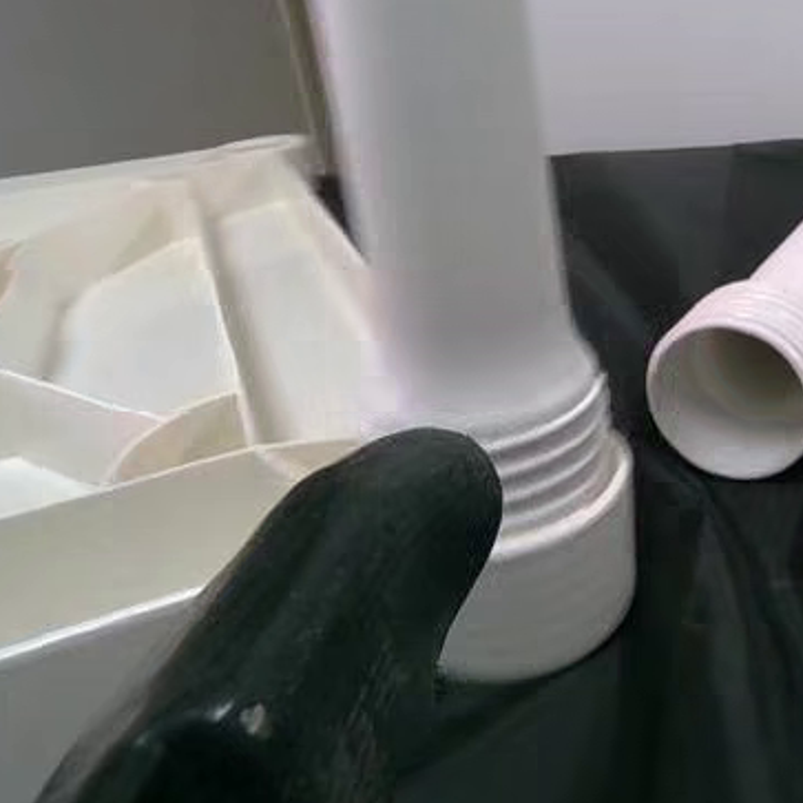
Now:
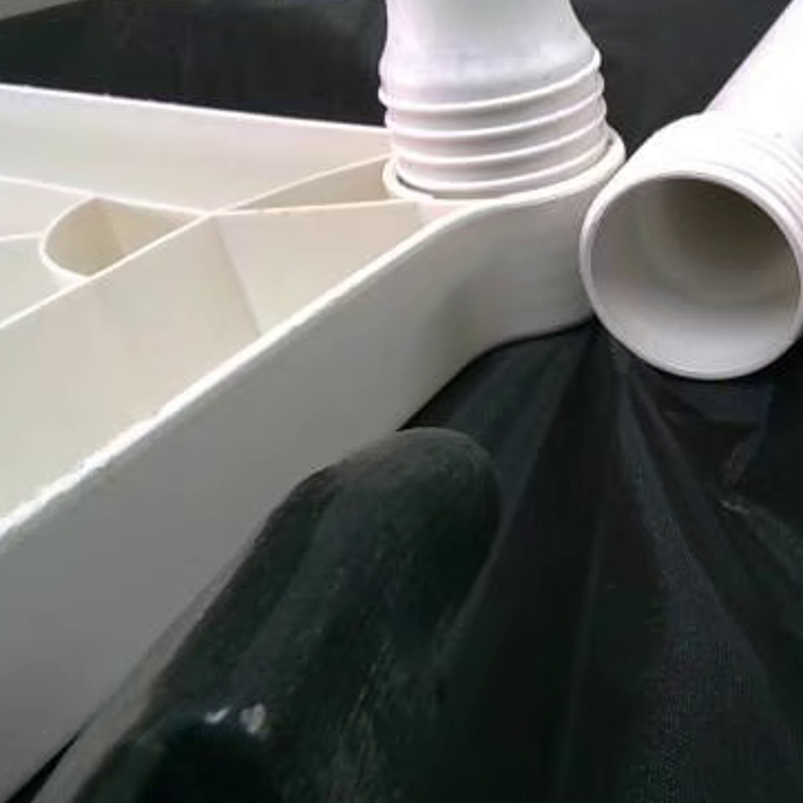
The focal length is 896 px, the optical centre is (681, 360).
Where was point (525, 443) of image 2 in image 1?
hidden
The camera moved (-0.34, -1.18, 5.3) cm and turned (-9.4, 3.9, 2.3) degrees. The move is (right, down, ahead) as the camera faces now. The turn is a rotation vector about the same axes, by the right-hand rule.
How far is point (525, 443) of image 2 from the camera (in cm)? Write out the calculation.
Match in image 1: hidden, so can't triangulate
Depth by eye ≈ 18.9 cm
